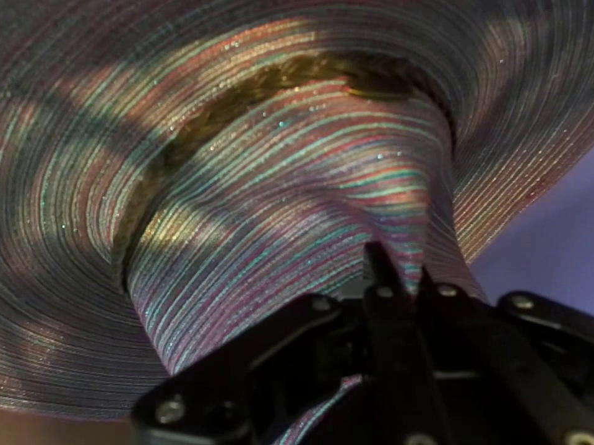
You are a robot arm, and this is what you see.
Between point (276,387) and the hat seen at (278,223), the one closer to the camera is point (276,387).
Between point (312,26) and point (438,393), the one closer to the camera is point (438,393).
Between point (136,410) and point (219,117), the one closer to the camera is point (136,410).
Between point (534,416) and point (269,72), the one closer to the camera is point (534,416).
